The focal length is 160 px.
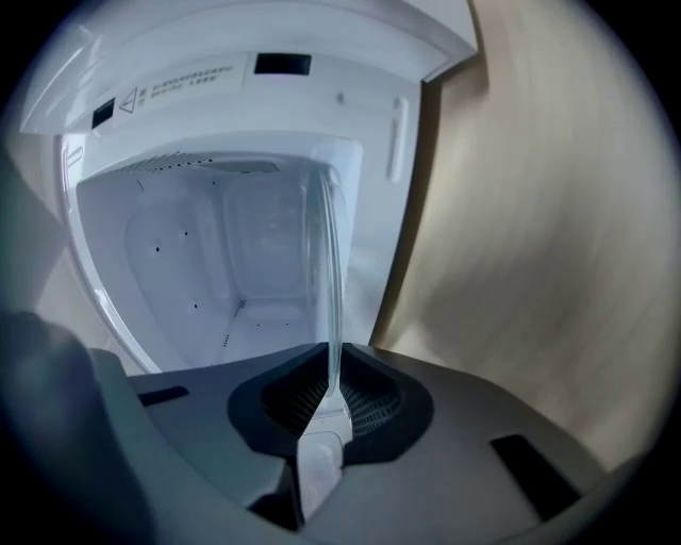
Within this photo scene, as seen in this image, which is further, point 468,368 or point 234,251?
point 234,251

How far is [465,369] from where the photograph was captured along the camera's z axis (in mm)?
65

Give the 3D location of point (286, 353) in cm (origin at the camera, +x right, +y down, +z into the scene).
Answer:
(-3.1, 4.9, 8.4)

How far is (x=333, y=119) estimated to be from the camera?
53mm

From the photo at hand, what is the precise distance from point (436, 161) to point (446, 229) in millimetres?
41

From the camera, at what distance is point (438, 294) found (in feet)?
0.275

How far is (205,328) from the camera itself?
0.204m

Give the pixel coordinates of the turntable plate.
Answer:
[326, 266]

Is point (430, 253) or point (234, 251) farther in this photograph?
point (234, 251)

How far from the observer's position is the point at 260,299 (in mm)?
347

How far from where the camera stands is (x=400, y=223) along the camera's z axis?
0.262ft

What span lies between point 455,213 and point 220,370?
140 mm

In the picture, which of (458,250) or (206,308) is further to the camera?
(206,308)

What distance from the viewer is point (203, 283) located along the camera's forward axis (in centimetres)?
22.2

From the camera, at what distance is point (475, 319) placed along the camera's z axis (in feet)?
0.208

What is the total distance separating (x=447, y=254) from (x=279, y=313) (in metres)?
0.342

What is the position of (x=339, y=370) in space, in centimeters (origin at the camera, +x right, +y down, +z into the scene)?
(-0.1, 7.0, 9.8)

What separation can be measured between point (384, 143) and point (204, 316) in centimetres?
31.3
